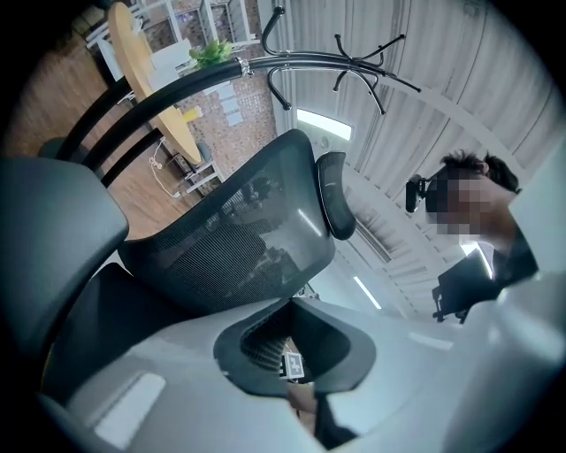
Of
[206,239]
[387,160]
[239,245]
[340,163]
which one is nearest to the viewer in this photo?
[206,239]

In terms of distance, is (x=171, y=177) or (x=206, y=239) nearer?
(x=206, y=239)

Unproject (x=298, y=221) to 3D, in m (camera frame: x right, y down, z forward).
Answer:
(0.035, -0.019, 0.374)

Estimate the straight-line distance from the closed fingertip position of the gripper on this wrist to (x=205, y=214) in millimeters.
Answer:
203

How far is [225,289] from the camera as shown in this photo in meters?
0.28

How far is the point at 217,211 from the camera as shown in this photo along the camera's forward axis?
231mm

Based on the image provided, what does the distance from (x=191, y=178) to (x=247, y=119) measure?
174.1cm

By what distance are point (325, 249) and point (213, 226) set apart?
0.40 meters

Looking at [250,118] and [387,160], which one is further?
[250,118]

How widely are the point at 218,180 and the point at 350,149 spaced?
2.88 m

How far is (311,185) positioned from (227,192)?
23.2cm

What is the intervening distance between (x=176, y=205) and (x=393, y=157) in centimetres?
334.3

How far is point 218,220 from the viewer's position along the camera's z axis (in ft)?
0.78

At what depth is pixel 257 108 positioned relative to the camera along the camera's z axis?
2.25 meters

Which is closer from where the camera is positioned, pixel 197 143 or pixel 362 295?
pixel 197 143

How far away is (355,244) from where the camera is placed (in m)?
3.00

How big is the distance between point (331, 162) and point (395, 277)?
12.141 ft

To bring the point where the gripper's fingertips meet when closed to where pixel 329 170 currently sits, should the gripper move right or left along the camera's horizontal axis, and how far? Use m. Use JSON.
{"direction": "right", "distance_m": 0.122}

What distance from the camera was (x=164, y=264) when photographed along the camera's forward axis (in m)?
0.19

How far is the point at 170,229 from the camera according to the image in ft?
0.61

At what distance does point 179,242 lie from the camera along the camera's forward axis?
0.20 metres

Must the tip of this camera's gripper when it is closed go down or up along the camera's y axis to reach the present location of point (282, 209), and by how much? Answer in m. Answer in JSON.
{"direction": "up", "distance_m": 0.101}

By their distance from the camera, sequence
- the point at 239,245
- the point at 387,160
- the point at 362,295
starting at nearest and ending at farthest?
the point at 239,245 < the point at 387,160 < the point at 362,295

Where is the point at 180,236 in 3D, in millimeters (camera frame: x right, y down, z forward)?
(-185, 15, 199)

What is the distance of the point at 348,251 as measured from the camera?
3.60 meters

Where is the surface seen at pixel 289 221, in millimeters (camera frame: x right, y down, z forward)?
(9, -18, 354)

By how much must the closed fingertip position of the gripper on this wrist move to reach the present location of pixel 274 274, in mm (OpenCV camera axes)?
(-42, 83, 266)
